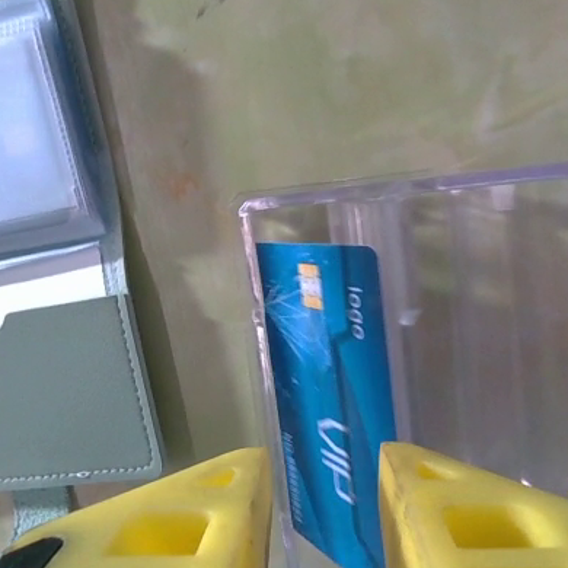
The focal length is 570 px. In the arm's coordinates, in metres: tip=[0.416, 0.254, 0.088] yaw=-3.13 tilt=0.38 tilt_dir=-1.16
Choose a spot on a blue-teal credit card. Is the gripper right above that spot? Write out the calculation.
Blue-teal credit card: at (321, 289)
Where the gripper would land: (347, 399)
Offset right in the picture: about -0.007 m
Offset up in the picture: about 0.025 m
Picture right, in the arm's axes = (cos(yaw), sin(yaw)) = (cos(-3.13), sin(-3.13)) = (-1.000, -0.012)
Picture up, in the arm's axes = (-sin(yaw), cos(yaw)) = (0.012, -1.000)
Move = offset right * picture right + offset up * picture up = -0.007 * (-1.000, -0.012) + 0.025 * (0.012, -1.000) = (0.007, -0.025) m
New position = tip + move = (0.416, 0.254) + (0.007, -0.025) = (0.423, 0.229) m
Distance to move = sqrt(0.007^2 + (-0.025)^2) = 0.026 m
Lined up (within 0.02 m)? 0.026 >= 0.02, so no
